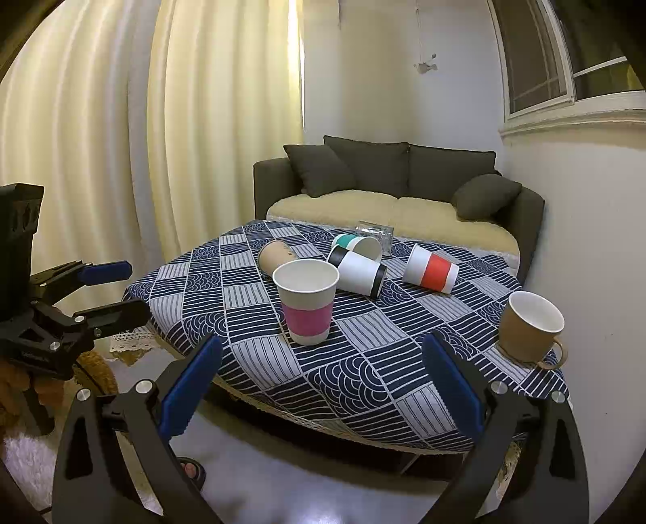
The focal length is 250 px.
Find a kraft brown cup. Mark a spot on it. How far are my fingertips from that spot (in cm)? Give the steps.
Where the fingertips would meet: at (322, 335), depth ≈ 12.9 cm
Kraft brown cup: at (274, 253), depth ≈ 42.1 cm
Ahead = object depth − fingertip depth = 42.1 − 12.9 = 29.2 cm
Right of the fingertips ≈ -7.9 cm
Down from the fingertips ≈ -5.9 cm
Distance = √(ahead² + right² + down²) = √(29.2² + (-7.9)² + (-5.9)²) = 30.8 cm
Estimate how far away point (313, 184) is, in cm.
121.3
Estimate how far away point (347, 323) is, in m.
0.34
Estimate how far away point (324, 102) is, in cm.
149.1
